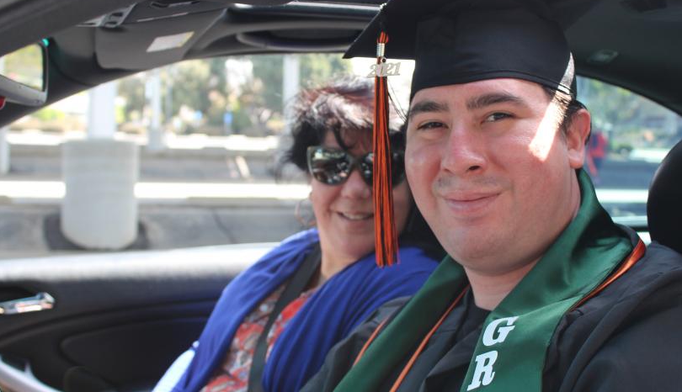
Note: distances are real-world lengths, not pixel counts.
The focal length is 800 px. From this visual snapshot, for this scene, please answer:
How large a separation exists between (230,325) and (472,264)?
1.07m

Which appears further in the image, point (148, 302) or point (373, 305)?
point (148, 302)

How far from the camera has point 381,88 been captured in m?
1.71

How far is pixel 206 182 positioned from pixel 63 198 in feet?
18.2

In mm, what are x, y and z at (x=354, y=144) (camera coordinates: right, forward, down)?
(37, 2293, -148)

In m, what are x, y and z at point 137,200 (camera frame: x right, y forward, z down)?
(-2.65, 10.49, 0.06)

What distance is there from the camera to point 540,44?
1490 mm

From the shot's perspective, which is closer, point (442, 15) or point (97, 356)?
point (442, 15)

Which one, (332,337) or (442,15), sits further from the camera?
(332,337)

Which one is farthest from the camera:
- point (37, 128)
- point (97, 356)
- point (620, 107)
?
point (37, 128)

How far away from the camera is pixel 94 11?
946 millimetres

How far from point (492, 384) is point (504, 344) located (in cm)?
7

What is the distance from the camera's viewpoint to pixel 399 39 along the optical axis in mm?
1717

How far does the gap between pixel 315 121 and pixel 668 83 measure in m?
0.98

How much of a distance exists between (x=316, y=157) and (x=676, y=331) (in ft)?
4.46

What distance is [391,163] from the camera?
2.02 meters

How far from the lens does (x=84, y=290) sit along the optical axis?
2890mm

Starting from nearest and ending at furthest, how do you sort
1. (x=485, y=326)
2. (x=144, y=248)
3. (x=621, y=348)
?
(x=621, y=348)
(x=485, y=326)
(x=144, y=248)

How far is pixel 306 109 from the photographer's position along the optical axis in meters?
2.47

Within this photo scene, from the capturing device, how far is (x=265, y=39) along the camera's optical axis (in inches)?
89.9

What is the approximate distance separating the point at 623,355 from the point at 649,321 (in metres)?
0.08

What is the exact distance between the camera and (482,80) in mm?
1470

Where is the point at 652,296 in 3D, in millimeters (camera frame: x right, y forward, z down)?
(457, 1173, 148)
